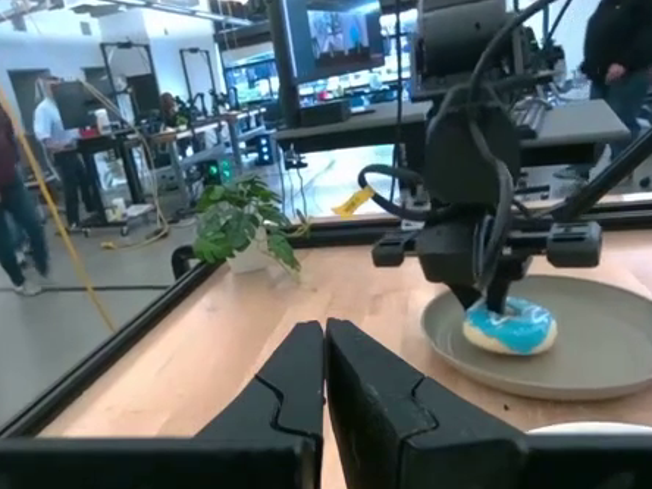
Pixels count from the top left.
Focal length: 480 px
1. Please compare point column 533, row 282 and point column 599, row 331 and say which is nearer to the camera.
Point column 599, row 331.
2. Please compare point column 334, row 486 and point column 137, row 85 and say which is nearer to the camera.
Point column 334, row 486.
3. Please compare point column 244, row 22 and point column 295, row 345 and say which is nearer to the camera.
Point column 295, row 345.
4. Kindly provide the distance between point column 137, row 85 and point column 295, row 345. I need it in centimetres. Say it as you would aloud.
Four hundred thirty-six centimetres.
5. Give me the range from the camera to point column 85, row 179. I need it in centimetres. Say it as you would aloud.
Three hundred sixty-seven centimetres.
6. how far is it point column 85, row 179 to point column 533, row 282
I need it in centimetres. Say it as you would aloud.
Three hundred eighty-seven centimetres.
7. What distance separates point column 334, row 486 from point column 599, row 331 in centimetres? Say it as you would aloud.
Twenty-eight centimetres.
